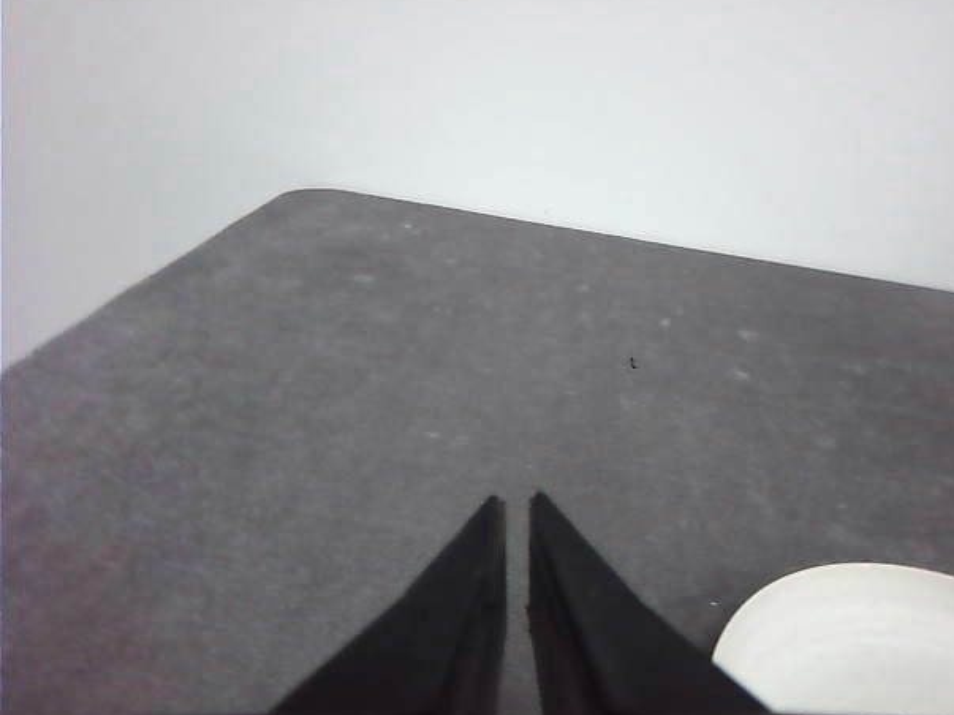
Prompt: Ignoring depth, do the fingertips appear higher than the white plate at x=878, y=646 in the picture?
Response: Yes

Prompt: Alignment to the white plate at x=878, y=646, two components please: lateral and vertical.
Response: Right by 5.7 inches and down by 5.8 inches

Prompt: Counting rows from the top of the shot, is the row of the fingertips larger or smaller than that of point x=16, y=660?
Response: Smaller

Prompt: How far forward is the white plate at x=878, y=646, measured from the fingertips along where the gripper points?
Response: 5.0 inches

